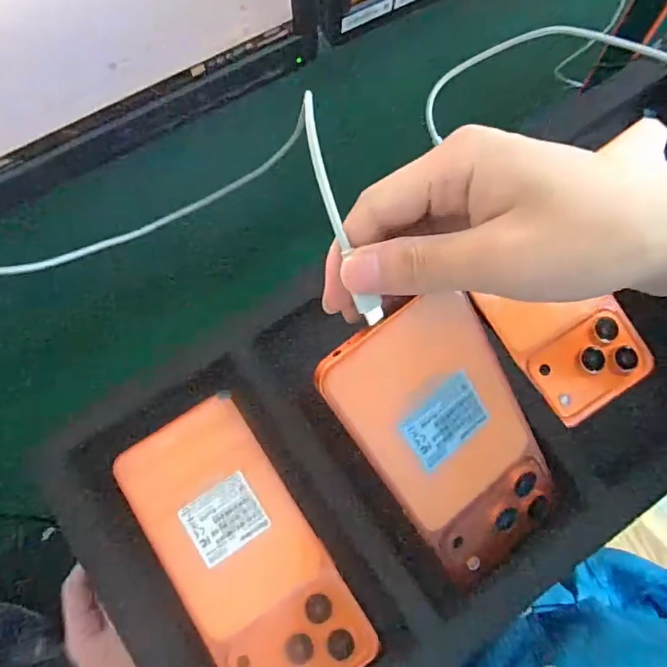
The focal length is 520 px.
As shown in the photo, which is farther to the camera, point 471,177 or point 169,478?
point 169,478

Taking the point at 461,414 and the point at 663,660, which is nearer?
the point at 461,414

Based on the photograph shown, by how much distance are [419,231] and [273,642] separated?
221mm

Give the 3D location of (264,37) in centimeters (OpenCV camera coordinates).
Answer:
(-4.4, -18.8, 32.9)

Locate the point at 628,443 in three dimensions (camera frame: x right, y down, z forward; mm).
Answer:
(172, 64, 302)

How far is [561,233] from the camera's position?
174 millimetres

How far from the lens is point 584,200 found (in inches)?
6.68

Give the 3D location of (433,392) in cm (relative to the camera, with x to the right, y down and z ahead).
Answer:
(4.6, 2.7, 23.7)

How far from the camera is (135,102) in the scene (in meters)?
0.32

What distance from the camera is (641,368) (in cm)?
31.1

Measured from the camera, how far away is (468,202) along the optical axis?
18.6 cm

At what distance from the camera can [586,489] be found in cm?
28.8

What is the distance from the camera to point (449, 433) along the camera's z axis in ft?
0.80

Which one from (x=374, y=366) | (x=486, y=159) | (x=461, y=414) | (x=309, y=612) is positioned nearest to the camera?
(x=486, y=159)

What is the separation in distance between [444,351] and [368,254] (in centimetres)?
6.3

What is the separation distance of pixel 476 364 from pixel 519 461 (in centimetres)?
6.8

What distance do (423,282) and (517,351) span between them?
0.471 feet

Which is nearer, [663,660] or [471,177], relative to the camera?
[471,177]

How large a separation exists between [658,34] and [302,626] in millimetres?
692

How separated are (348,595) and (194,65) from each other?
32.3 cm

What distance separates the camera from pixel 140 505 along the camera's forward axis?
0.29 meters

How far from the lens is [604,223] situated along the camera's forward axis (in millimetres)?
171

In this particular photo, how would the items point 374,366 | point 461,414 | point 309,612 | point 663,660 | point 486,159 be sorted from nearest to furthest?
point 486,159, point 374,366, point 461,414, point 309,612, point 663,660
